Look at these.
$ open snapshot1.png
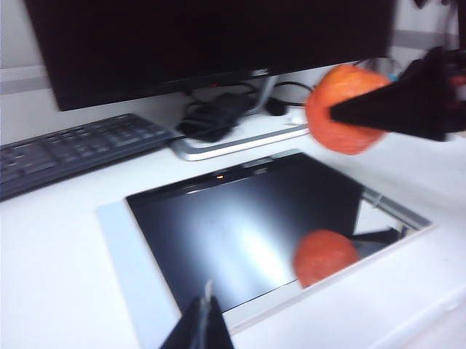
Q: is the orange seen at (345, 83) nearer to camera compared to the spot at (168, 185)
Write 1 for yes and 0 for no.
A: 1
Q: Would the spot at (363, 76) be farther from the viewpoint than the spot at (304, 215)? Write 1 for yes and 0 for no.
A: 0
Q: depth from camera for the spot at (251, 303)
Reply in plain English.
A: Estimated at 231 mm.
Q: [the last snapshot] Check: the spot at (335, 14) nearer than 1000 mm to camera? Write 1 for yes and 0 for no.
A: 1
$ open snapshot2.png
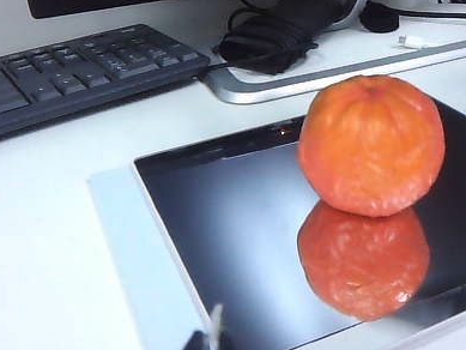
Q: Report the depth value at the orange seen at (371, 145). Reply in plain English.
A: Estimated at 258 mm.
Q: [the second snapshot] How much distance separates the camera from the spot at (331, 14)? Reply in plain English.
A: Roughly 545 mm.
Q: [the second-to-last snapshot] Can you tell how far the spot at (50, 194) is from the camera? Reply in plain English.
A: 374 mm, roughly.
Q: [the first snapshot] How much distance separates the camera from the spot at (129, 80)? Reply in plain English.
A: 407 mm or so.
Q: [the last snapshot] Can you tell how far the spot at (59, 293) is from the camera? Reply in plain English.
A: That's 271 mm.
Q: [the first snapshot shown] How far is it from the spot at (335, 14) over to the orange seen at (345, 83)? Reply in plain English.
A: About 307 mm, straight-line.
